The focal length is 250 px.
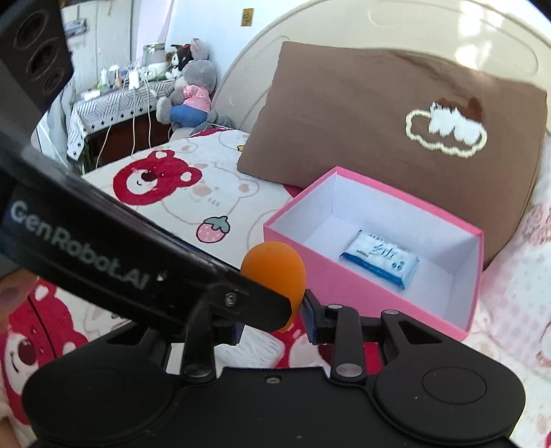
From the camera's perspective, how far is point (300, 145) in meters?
0.51

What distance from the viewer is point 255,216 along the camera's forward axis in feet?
1.65

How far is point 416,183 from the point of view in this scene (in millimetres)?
384

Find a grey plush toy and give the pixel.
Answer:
[192,93]

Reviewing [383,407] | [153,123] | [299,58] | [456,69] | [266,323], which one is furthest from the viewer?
[153,123]

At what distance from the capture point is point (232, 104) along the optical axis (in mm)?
926

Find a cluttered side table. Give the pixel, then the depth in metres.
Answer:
[110, 103], 0.845 metres

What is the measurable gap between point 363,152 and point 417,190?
121 mm

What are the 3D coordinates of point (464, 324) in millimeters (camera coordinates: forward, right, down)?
(219, 217, 96)

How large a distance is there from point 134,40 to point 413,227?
2891mm

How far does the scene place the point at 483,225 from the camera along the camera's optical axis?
32.6 centimetres

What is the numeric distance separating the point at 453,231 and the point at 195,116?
3.375ft

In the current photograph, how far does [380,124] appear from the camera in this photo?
1.321 ft

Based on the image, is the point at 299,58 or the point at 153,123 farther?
the point at 153,123

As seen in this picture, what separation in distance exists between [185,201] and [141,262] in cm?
51.2

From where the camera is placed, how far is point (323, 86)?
0.46m

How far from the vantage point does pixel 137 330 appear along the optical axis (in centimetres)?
7.3

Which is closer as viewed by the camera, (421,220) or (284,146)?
(421,220)

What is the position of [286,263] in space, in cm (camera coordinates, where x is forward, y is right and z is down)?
(13.7, 0.7, 1.3)
